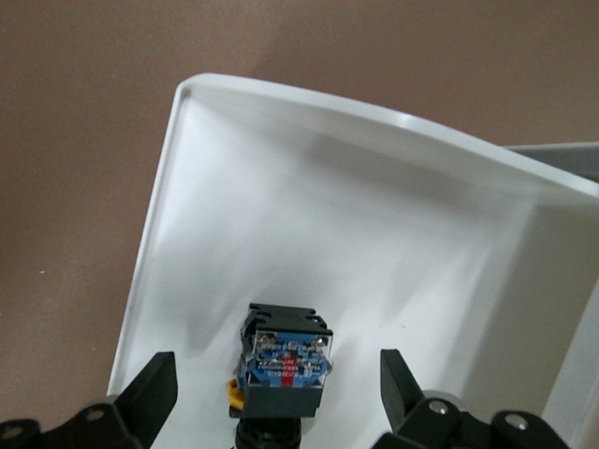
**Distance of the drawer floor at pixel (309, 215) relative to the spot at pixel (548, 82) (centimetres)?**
24.2 centimetres

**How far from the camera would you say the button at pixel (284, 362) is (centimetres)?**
15.3 centimetres

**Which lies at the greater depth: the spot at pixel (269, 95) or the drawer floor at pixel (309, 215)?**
The drawer floor at pixel (309, 215)

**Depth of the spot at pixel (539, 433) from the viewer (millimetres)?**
92 millimetres

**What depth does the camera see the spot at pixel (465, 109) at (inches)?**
10.5 inches

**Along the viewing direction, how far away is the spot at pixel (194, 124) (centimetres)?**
15.2 centimetres

